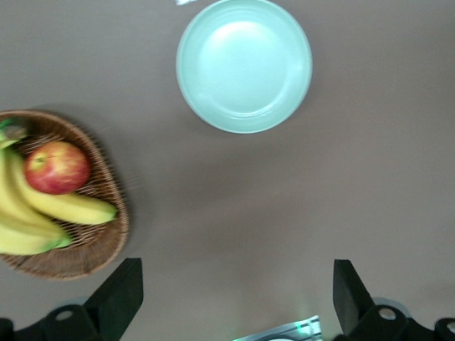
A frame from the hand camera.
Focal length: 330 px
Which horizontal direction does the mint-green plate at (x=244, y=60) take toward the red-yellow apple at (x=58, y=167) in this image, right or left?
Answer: left
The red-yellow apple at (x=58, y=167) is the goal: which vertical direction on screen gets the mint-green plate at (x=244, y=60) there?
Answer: down
